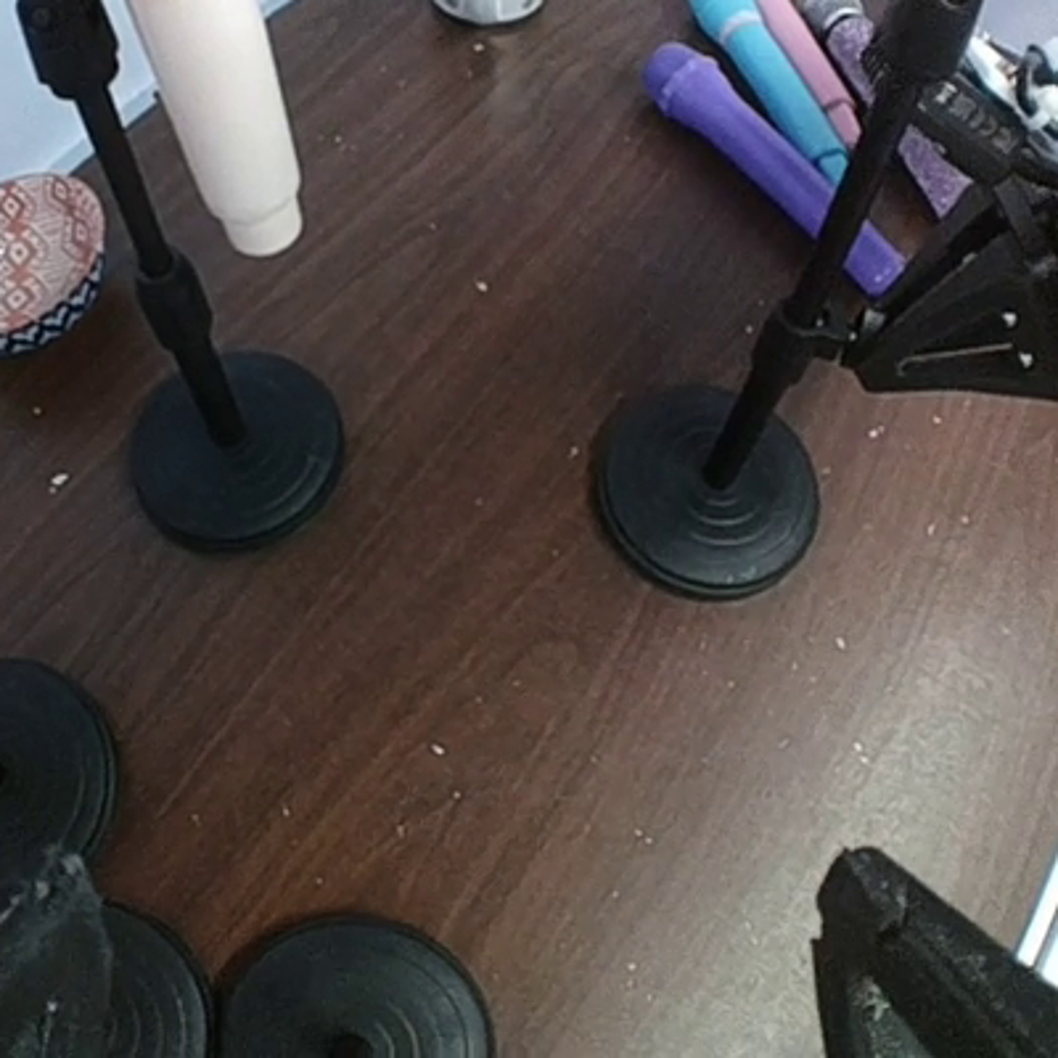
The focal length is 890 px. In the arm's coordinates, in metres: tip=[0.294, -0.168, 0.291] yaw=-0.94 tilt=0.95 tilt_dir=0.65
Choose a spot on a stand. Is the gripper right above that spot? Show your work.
Stand: pixel (1, 755)
Spot straight below the gripper: (481, 918)
Offset right in the picture ≈ -0.212 m
Offset up in the picture ≈ 0.054 m
Picture right, in the arm's axes = (cos(yaw), sin(yaw)) = (cos(-0.94), sin(-0.94)) = (0.590, -0.808)
Picture up, in the arm's axes = (-sin(yaw), cos(yaw)) = (0.808, 0.590)
Move = offset right × picture right + offset up × picture up = -0.212 × (0.590, -0.808) + 0.054 × (0.808, 0.590) = (-0.081, 0.203) m
New position = tip + move = (0.294, -0.168) + (-0.081, 0.203) = (0.213, 0.035) m
Length of the move = √((-0.081)² + 0.203²) = 0.219 m
Lined up (within 0.02 m)? 0.219 ≥ 0.02, so no
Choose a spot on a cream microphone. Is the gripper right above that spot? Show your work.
Cream microphone: pixel (202, 25)
Spot straight below the gripper: (481, 918)
Offset right in the picture ≈ -0.064 m
Offset up in the picture ≈ 0.185 m
Picture right, in the arm's axes = (cos(yaw), sin(yaw)) = (cos(-0.94), sin(-0.94)) = (0.590, -0.808)
Picture up, in the arm's axes = (-sin(yaw), cos(yaw)) = (0.808, 0.590)
Move = offset right × picture right + offset up × picture up = -0.064 × (0.590, -0.808) + 0.185 × (0.808, 0.590) = (0.112, 0.161) m
New position = tip + move = (0.294, -0.168) + (0.112, 0.161) = (0.406, -0.007) m
Length of the move = √(0.112² + 0.161²) = 0.196 m
Lined up (within 0.02 m)? 0.196 ≥ 0.02, so no
